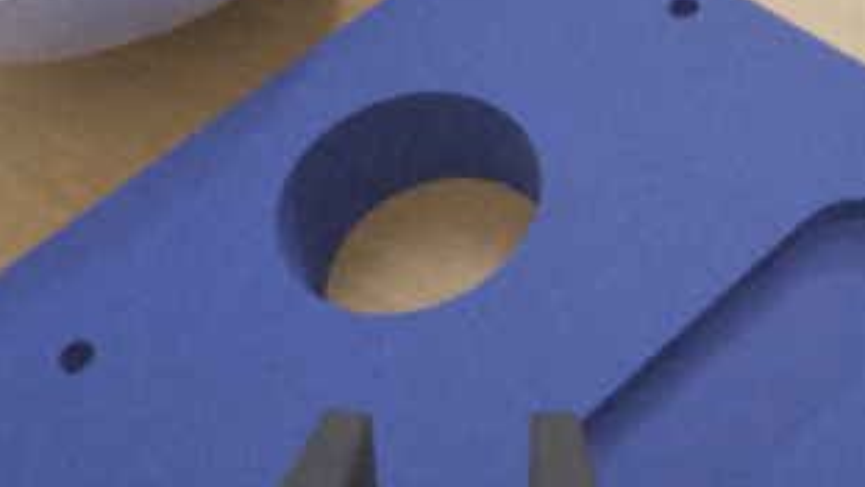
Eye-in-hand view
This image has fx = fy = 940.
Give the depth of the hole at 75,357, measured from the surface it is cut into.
0.2 inches
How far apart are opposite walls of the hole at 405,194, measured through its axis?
1.8 inches
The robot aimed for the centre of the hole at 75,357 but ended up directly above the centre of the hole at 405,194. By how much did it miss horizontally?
2.4 inches
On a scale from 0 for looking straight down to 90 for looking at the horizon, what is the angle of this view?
38°
